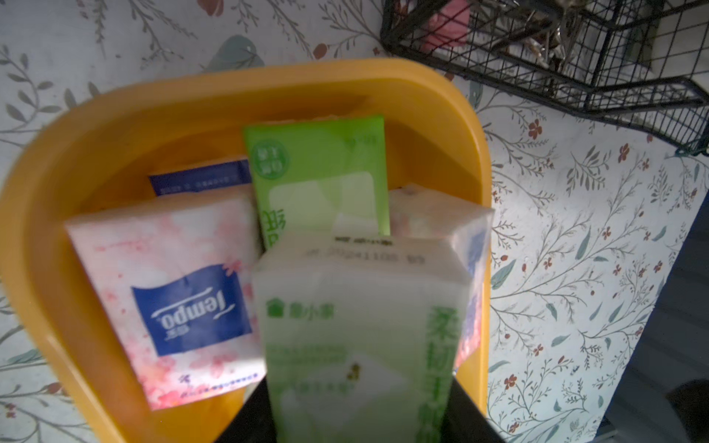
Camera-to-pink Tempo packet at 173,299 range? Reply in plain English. The image puts the pink Tempo packet at 173,299 at a depth of 0.082 metres.
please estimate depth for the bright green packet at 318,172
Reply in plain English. In this image, the depth of the bright green packet at 318,172 is roughly 0.087 metres.
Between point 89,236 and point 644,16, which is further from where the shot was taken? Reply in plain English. Between point 89,236 and point 644,16, the one that lies farther from the camera is point 644,16.
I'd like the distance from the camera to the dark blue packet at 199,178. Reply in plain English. The dark blue packet at 199,178 lies at roughly 0.101 metres from the camera.
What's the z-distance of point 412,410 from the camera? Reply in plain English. Looking through the camera, point 412,410 is about 0.062 metres away.
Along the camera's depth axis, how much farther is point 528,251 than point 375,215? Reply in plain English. Seen from the camera, point 528,251 lies further off than point 375,215 by about 0.133 metres.
